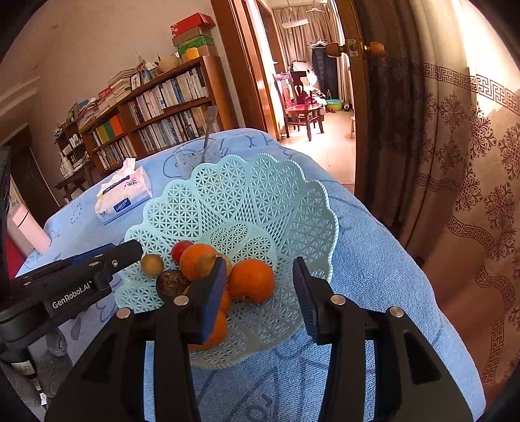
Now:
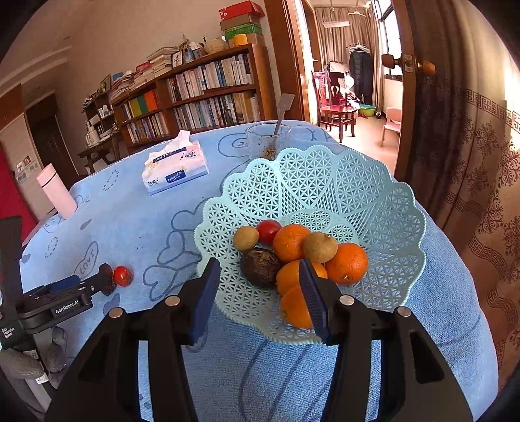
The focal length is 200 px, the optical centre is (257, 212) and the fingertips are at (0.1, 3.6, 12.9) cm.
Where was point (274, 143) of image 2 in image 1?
[204, 158]
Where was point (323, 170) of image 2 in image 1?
[238, 180]
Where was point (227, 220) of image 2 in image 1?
[149, 245]
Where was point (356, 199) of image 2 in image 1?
[273, 206]
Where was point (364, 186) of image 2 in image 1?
[279, 191]
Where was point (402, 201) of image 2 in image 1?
[316, 203]
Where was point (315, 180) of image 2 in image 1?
[232, 192]
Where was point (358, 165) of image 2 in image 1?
[270, 169]
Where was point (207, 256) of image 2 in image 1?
[128, 281]
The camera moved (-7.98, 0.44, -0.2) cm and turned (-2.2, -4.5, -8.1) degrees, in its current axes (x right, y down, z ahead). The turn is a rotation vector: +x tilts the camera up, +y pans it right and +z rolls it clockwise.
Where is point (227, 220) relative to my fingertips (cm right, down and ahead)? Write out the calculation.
Match in image 1: (149, 245)
Lens distortion: too large to triangulate
Depth ≈ 22.1 cm
Right of the camera = (x − centre x) × depth / focal length = (227 − 257) × 22.1 / 200 = -3.3 cm
Down from the camera = (y − centre y) × depth / focal length = (220 − 212) × 22.1 / 200 = 0.9 cm
From the fingertips = (right, down, depth) − fingertips = (-3.3, 0.9, 22.1) − (0.1, 3.6, 12.9) = (-3.4, -2.7, 9.2) cm
Is that point where the fingertips would close? no
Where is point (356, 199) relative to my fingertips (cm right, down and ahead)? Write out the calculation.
Match in image 1: (273, 206)
Lens distortion: too large to triangulate
Depth ≈ 21.2 cm
Right of the camera ≈ 11.5 cm
Down from the camera ≈ -1.5 cm
From the fingertips = (right, down, depth) − fingertips = (11.5, -1.5, 21.2) − (0.1, 3.6, 12.9) = (11.4, -5.1, 8.3) cm
Is that point where the fingertips would close? no
